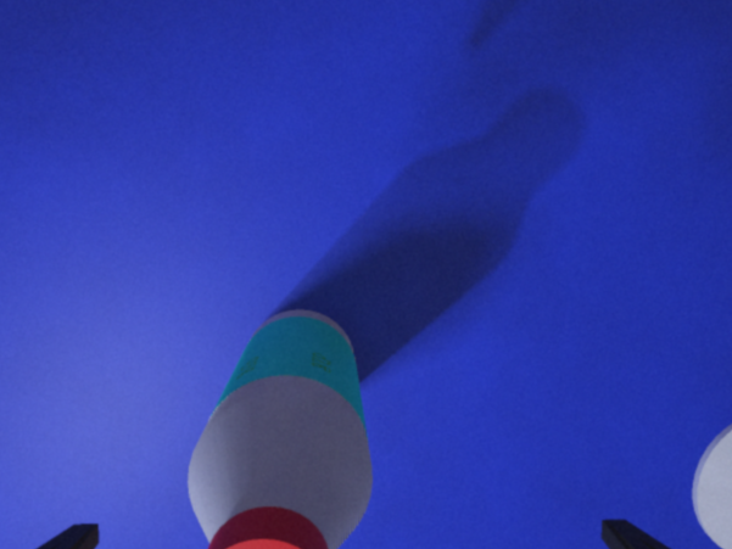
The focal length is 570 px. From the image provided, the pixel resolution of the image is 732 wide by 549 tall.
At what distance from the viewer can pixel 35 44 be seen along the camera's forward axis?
265mm

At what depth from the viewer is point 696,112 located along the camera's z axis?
0.290 meters

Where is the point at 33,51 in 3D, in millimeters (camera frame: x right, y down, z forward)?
(-154, -103, 265)

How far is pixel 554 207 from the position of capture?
0.960 ft

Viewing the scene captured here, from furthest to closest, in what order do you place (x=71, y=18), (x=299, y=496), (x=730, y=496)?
(x=730, y=496), (x=71, y=18), (x=299, y=496)

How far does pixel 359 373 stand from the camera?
29.9 centimetres

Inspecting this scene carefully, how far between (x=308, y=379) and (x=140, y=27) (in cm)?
18.8

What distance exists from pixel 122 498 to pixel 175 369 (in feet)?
0.250

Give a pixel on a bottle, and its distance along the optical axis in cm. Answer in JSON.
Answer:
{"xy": [284, 449], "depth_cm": 15.7}

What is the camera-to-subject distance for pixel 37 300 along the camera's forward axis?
0.927ft

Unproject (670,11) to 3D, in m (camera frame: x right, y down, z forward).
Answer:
(0.149, -0.129, 0.281)

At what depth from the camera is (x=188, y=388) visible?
294mm

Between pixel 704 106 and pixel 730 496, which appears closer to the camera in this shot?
pixel 704 106

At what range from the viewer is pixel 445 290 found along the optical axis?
29.5 cm

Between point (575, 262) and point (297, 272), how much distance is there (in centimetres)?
14.3

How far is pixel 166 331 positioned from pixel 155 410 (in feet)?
0.139

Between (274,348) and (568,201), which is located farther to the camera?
(568,201)

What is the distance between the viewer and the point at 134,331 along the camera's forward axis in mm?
288
